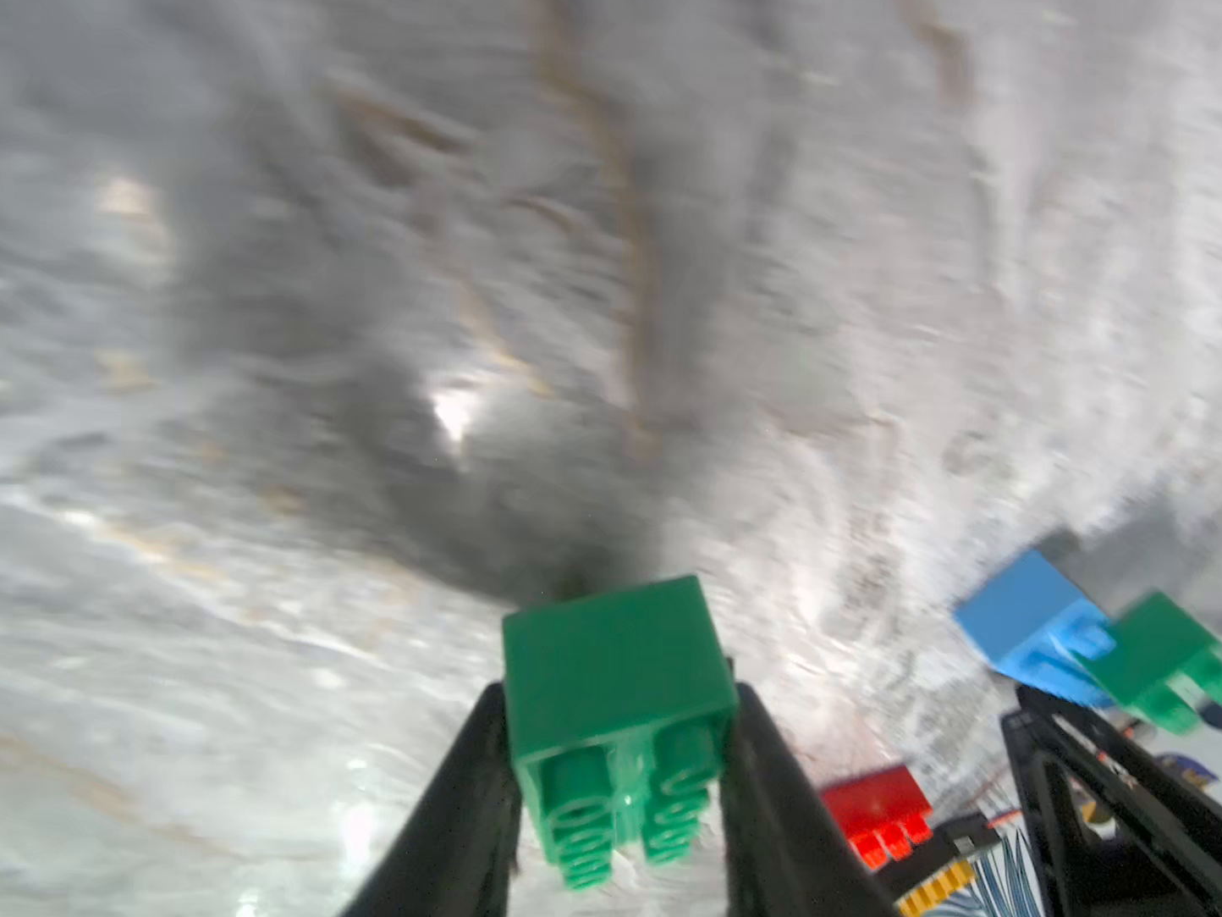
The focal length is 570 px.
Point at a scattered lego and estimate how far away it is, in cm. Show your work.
Position in the image: (1033, 625)
Opposite edges: (1013, 678), (1089, 601)
Size in pixels = √((1089 - 1013)² + (678 - 601)²) = 108 px
Physical size ≈ 3.3 cm
Distance = focal length × physical size / size in pixels = 570 × 3.3 / 108 = 17.4 cm
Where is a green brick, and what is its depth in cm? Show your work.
Position in the image: (621, 692)
Opposite edges: (512, 759), (735, 709)
Size in pixels = √((735 - 512)² + (759 - 709)²) = 229 px
Physical size ≈ 3.0 cm
Distance = focal length × physical size / size in pixels = 570 × 3.0 / 229 = 7.5 cm
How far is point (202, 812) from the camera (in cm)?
11.9
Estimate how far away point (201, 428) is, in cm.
7.1
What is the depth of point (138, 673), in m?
0.092
